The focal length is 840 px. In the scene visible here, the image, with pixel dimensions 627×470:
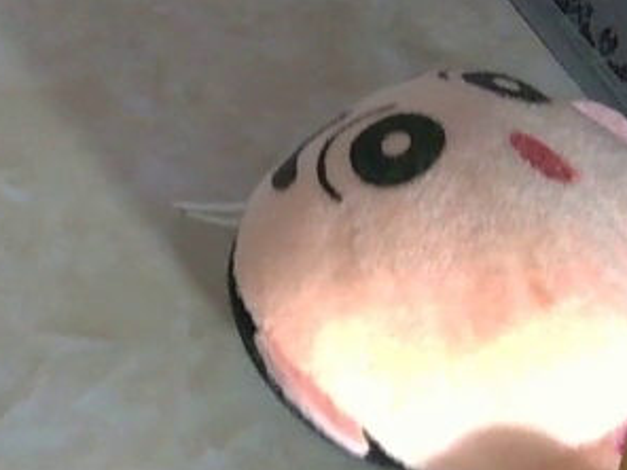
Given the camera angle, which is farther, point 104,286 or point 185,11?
point 185,11

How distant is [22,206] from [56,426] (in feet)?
0.26

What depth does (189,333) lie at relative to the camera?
24.5 centimetres

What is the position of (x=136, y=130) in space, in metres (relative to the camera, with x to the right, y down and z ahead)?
(-0.064, -0.038, 0.294)

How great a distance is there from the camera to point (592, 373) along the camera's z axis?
17.5cm

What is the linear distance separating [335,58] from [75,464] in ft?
0.65

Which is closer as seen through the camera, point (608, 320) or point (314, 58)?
point (608, 320)

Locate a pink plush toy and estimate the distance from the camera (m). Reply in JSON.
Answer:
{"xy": [484, 284], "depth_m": 0.171}

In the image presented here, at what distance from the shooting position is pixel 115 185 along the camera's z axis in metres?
0.28

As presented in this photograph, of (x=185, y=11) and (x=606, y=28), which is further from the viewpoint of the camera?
(x=606, y=28)

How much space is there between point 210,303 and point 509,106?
10.8 cm

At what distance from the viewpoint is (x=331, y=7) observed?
36.9cm

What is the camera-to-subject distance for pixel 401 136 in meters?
0.18

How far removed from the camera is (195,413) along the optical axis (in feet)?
0.75

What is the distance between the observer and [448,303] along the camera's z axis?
170 mm

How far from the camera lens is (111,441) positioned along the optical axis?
219mm

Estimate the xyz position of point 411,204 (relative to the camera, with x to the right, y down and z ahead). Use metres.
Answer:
(0.020, -0.007, 0.173)

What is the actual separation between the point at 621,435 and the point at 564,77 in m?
0.22
